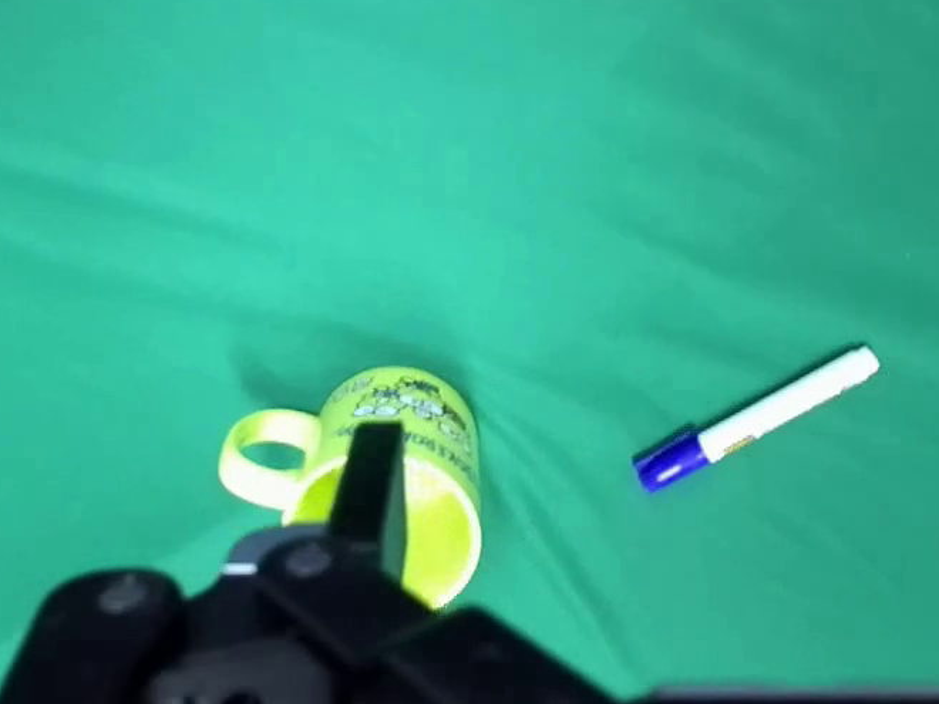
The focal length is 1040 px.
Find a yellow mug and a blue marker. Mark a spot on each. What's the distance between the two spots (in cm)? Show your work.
Yellow mug: pixel (386, 394), depth: about 49.7 cm
Blue marker: pixel (709, 444), depth: about 53.4 cm
Gap in the image plane: about 16.4 cm
Depth gap = 53.4 - 49.7 = 3.7 cm
Total distance = sqrt(gap in the image plane^2 + depth gap^2) = sqrt(16.4^2 + 3.7^2) = 16.8 cm
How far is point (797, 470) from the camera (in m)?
0.552
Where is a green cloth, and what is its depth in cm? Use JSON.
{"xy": [121, 121], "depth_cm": 48.4}
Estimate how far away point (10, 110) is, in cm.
48.2
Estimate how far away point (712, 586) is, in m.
0.578
